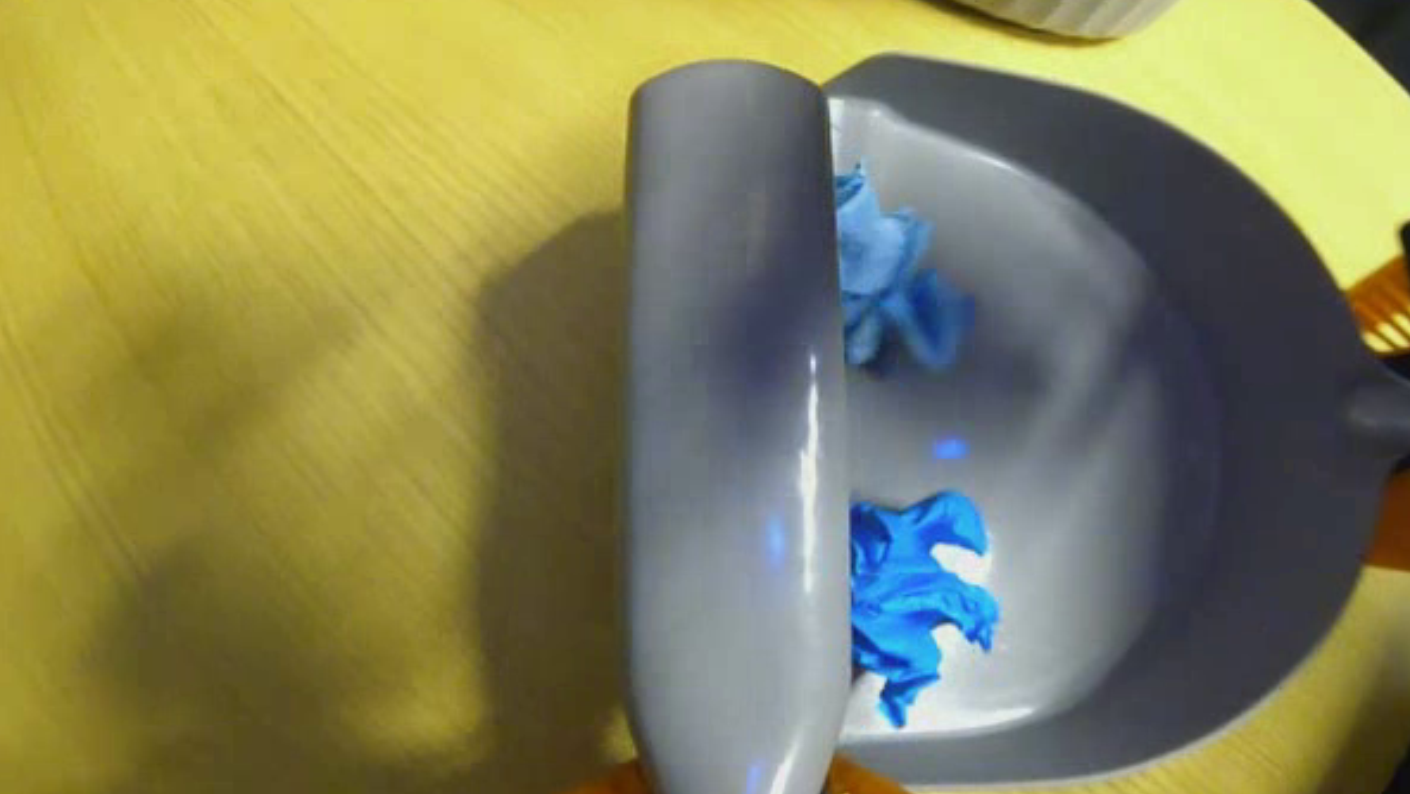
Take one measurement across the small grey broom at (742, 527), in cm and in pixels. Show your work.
Real size ≈ 3.1 cm
Endpoints: (625, 530), (844, 526)
Size in the image = √((844 − 625)² + (530 − 526)²) = 219 px
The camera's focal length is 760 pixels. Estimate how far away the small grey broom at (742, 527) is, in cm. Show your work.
Depth = focal length × real size ÷ size in the image = 760 × 3.1 ÷ 219 = 10.8 cm
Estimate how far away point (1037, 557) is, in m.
0.188
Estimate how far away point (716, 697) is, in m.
0.099
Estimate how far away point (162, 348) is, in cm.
17.4
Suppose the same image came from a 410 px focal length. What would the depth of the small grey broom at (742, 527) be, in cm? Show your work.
Depth = focal length × real size ÷ size in the image = 410 × 3.1 ÷ 219 = 5.8 cm
